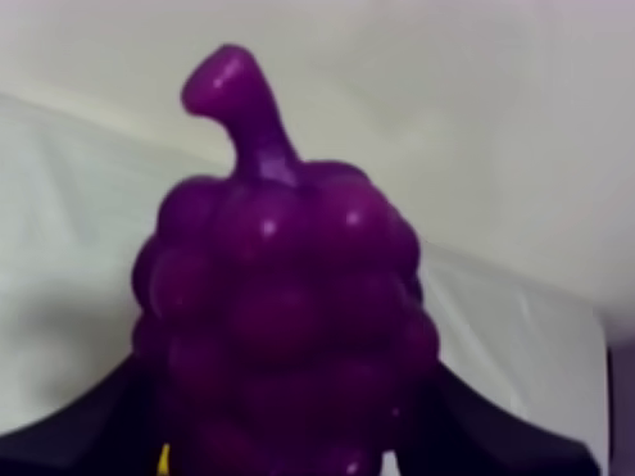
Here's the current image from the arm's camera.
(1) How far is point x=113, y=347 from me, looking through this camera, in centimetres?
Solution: around 40.0cm
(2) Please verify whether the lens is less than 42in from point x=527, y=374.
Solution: yep
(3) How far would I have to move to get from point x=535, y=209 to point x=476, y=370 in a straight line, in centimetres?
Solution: around 20.0cm
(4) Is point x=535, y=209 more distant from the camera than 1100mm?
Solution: nope
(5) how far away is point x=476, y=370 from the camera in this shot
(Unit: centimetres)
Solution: around 56.0cm
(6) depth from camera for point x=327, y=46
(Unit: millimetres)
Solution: around 371mm
